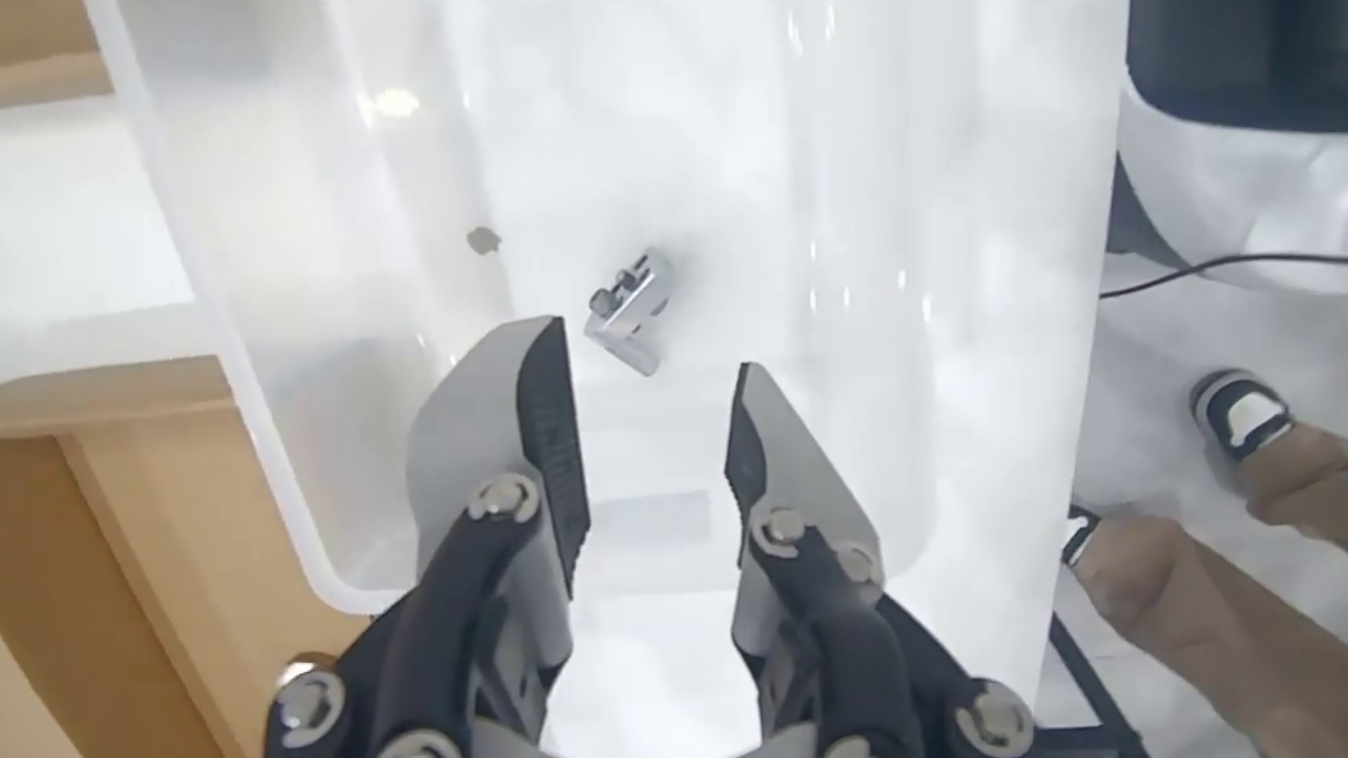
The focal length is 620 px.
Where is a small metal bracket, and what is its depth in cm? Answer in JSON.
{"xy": [632, 312], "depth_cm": 24.2}
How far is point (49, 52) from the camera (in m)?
0.241
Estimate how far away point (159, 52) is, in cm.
17.0
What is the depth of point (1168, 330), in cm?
81.9
